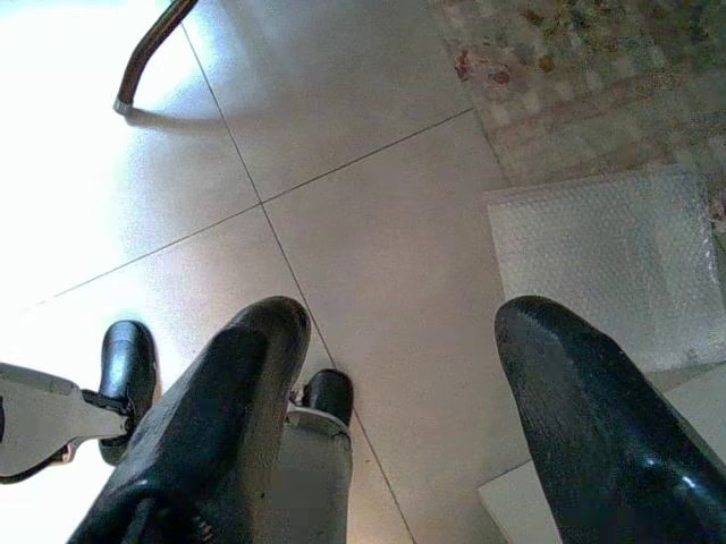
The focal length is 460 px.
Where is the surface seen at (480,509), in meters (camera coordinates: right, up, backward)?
(0.169, -0.346, -0.648)

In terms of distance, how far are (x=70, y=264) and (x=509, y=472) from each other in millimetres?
696

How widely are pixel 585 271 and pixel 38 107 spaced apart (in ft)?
2.782

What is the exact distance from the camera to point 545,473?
7.9cm

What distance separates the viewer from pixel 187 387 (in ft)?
0.214

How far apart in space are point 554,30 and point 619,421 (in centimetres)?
81.3

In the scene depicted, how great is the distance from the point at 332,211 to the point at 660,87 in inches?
21.59

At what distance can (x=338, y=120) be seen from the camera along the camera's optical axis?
69.2 centimetres

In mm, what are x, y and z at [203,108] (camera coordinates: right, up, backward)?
(-237, 237, -688)

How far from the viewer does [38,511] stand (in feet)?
2.045

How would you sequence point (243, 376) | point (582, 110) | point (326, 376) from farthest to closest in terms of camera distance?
point (582, 110), point (326, 376), point (243, 376)

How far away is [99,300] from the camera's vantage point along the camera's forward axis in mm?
655

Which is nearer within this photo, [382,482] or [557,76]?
[382,482]

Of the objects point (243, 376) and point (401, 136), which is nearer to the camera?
point (243, 376)

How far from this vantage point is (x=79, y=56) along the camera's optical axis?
694 mm

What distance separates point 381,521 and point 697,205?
65.7 cm

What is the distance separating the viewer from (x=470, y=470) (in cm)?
65.2

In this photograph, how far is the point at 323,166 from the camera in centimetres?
68.5

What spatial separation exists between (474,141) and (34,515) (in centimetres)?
81.3

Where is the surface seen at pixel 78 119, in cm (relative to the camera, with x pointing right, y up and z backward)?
(-42.2, 21.9, -68.4)

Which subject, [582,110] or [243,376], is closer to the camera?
[243,376]

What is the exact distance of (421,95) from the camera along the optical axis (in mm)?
702

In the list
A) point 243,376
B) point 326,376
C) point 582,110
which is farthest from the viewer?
point 582,110
